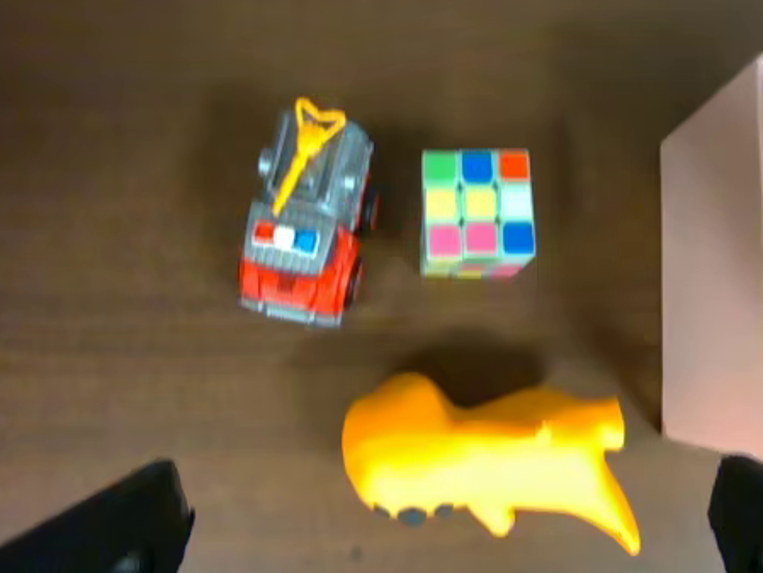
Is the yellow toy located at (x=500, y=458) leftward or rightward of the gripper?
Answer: Right.
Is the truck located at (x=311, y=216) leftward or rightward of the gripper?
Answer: Left.
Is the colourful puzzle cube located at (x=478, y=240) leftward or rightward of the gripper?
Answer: Right.
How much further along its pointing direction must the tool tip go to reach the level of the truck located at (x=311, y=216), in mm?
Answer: 181 mm.
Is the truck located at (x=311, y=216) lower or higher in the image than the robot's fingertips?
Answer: Higher.
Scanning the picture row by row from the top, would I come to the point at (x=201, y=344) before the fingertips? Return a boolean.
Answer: True.
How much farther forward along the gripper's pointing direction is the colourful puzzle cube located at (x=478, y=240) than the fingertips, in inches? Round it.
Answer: 8 in.
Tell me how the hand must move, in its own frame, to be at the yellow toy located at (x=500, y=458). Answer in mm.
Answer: Right: 21 mm, down: 111 mm and forward: 127 mm.
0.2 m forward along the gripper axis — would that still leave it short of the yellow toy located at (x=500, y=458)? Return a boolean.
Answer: False
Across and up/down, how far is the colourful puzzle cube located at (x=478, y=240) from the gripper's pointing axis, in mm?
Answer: Right: 11 mm and down: 27 mm.
